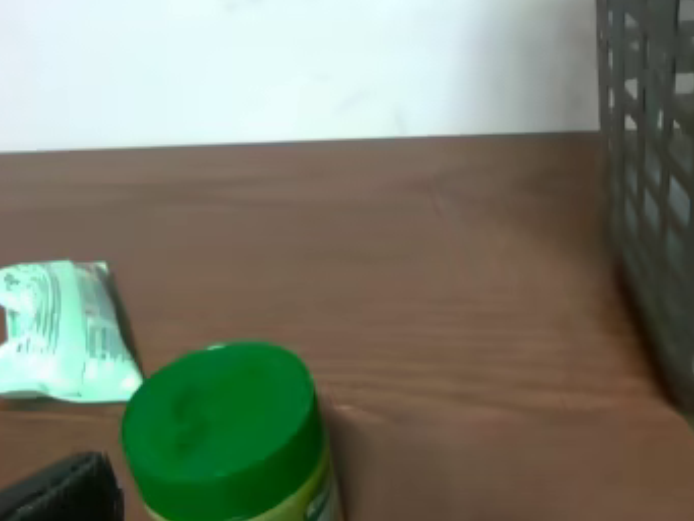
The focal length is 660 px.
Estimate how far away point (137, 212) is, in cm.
53.3
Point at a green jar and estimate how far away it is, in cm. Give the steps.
Position in the image: (220, 432)
Edges: (148, 508), (329, 454)
Span in pixels = √((329 - 148)² + (508 - 454)²) = 189 px
Physical span ≈ 6.1 cm
Depth = focal length · physical span / span in pixels = 660 · 6.1 / 189 = 21.3 cm
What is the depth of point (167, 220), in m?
0.52
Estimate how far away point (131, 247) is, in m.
0.49
